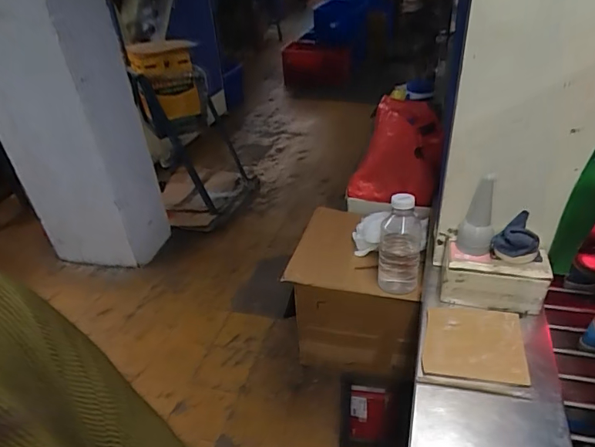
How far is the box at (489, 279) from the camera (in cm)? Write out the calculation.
Opposite edges: (441, 264), (552, 281)
True span ≈ 22.5 cm
Span in pixels = √((552 - 441)² + (281 - 264)²) = 112 px
Focal length ≈ 460 px
Depth = focal length · true span / span in pixels = 460 · 22.5 / 112 = 92.4 cm
